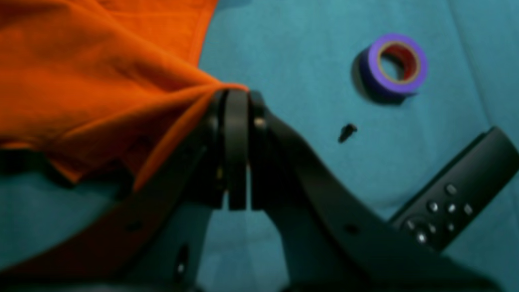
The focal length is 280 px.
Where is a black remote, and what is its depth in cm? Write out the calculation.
Location: (459, 203)
Edge pixels: (440, 171), (479, 212)
Span in the image = √((479 - 440)² + (212 - 171)²) = 57 px
Physical span ≈ 4.2 cm
Distance from the camera = focal length · physical span / span in the image = 280 · 4.2 / 57 = 20.6 cm
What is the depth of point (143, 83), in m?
0.174
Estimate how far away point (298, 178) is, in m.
0.071
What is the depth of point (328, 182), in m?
0.069
